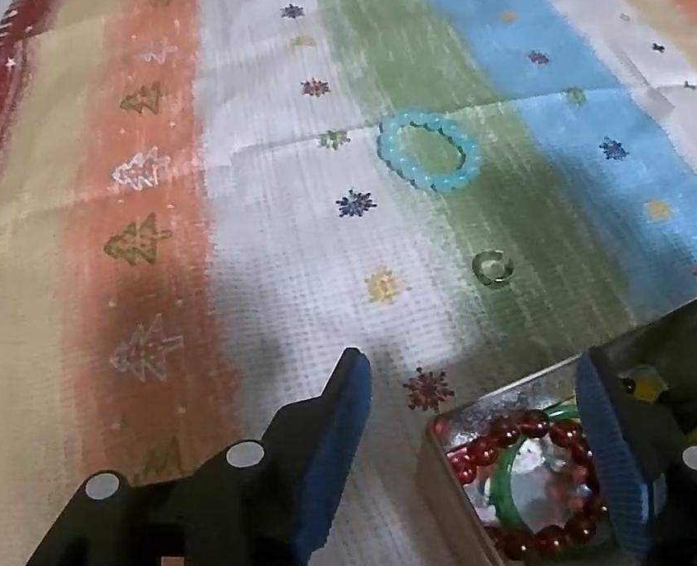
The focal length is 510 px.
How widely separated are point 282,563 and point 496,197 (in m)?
0.265

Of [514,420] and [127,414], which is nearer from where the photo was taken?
[514,420]

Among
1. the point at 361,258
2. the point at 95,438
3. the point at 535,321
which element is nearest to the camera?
the point at 95,438

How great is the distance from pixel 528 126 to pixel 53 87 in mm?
400

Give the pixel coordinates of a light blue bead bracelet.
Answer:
(430, 149)

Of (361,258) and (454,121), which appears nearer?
(361,258)

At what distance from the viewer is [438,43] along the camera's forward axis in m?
0.382

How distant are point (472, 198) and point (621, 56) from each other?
0.244 metres

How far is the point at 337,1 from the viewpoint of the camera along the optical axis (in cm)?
41.8

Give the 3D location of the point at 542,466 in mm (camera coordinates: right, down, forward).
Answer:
(85, 87, 210)

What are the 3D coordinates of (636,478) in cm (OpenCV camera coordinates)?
(4.6, 3.5, 7.0)

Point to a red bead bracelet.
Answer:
(550, 485)

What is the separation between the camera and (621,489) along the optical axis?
0.077 metres

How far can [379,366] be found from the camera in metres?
0.243

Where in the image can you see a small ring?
(494, 264)

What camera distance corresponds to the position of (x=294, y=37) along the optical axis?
1.269 feet

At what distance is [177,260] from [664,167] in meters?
0.333

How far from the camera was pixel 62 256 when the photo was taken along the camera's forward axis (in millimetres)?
278

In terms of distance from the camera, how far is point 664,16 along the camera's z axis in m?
0.425

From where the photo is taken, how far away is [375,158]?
0.315 m
